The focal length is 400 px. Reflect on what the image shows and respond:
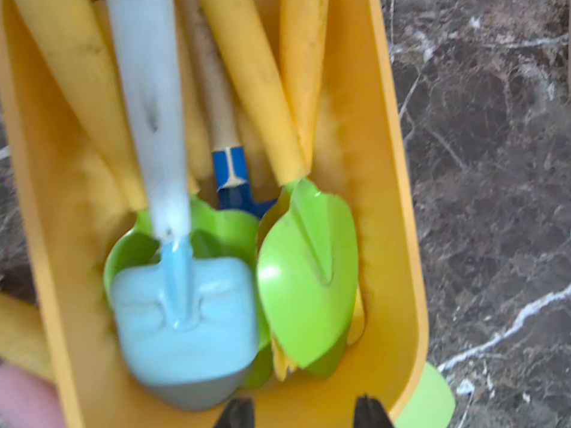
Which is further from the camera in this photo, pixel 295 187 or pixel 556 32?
pixel 556 32

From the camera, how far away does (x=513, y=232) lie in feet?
0.939

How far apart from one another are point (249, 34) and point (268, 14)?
3.9cm

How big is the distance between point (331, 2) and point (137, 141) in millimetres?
119

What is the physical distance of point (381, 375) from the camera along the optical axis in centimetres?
21.7

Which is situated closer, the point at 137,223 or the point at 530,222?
the point at 137,223

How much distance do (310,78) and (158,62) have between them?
7.3 centimetres

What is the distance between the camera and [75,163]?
20.3cm

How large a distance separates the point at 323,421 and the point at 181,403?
7.7 centimetres

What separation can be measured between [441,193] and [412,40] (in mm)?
99

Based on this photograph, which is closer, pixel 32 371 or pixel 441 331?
pixel 32 371

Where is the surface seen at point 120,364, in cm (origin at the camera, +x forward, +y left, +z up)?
(21.0, 8.2, -7.0)

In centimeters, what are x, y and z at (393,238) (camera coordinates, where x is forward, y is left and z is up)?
(20.7, -5.6, -1.1)

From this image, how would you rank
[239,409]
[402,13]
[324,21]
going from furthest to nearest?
[402,13], [324,21], [239,409]

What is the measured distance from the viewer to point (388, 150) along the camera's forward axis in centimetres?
19.4

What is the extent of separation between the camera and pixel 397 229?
201mm

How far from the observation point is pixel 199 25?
204mm

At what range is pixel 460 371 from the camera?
28.3 centimetres

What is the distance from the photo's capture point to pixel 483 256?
0.282m

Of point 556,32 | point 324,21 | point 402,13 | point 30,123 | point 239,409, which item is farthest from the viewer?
point 556,32

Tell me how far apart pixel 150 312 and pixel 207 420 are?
0.230 ft

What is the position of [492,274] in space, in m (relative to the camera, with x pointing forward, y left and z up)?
(0.284, -0.149, -0.040)

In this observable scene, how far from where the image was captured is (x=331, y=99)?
23.7 centimetres
